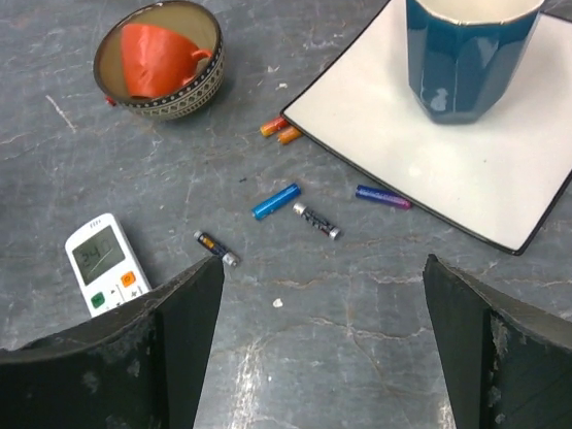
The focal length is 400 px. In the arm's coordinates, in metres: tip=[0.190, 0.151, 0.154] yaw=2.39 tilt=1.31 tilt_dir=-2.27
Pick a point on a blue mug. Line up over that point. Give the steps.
Blue mug: pixel (472, 33)
Going straight down, the gripper lands at: (357, 329)
Gap right in the picture ~ 0.080 m
Gap up in the picture ~ 0.139 m
Picture right, in the arm's axes = (cos(yaw), sin(yaw)) = (cos(2.39), sin(2.39)) = (-0.731, 0.683)
Picture up, in the arm's axes = (-sin(yaw), cos(yaw)) = (-0.683, -0.731)
Move = gap right * picture right + gap up * picture up = 0.080 * (-0.731, 0.683) + 0.139 * (-0.683, -0.731) = (-0.153, -0.047) m
Target = tip + move = (0.190, 0.151) + (-0.153, -0.047) = (0.037, 0.104) m
Length of the move = sqrt((-0.153)**2 + (-0.047)**2) = 0.160 m
Lined up before the move (within 0.02 m)? 0.160 >= 0.02, so no
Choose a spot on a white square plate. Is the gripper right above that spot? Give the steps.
White square plate: pixel (536, 155)
Going straight down, the gripper lands at: (357, 329)
Gap right in the picture ~ 0.140 m
Gap up in the picture ~ 0.120 m
Picture right, in the arm's axes = (cos(yaw), sin(yaw)) = (cos(2.39), sin(2.39)) = (-0.731, 0.683)
Picture up, in the arm's axes = (-sin(yaw), cos(yaw)) = (-0.683, -0.731)
Move = gap right * picture right + gap up * picture up = 0.140 * (-0.731, 0.683) + 0.120 * (-0.683, -0.731) = (-0.184, 0.008) m
Target = tip + move = (0.190, 0.151) + (-0.184, 0.008) = (0.006, 0.159) m
Length of the move = sqrt((-0.184)**2 + 0.008**2) = 0.184 m
Lined up (within 0.02 m)? 0.184 >= 0.02, so no
